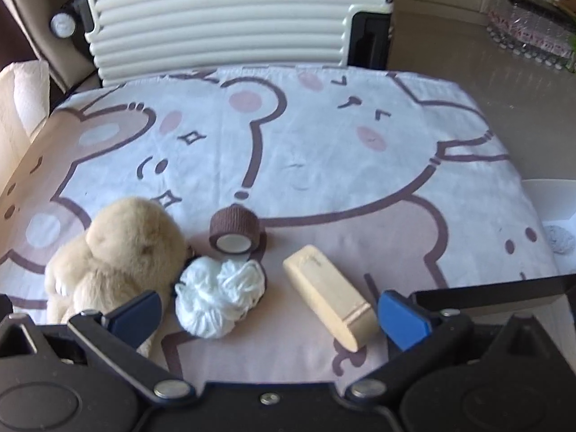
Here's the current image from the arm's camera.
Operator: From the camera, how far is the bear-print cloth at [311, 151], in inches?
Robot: 15.1 inches.
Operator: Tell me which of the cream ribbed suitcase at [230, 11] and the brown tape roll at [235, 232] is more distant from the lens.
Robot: The cream ribbed suitcase.
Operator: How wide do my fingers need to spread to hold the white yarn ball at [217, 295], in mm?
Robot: 65 millimetres.
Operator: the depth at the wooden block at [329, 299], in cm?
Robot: 23.2 centimetres.
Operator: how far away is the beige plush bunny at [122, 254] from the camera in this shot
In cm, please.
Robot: 23.1 centimetres.
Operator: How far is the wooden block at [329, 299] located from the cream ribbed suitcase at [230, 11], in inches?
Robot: 16.2 inches.
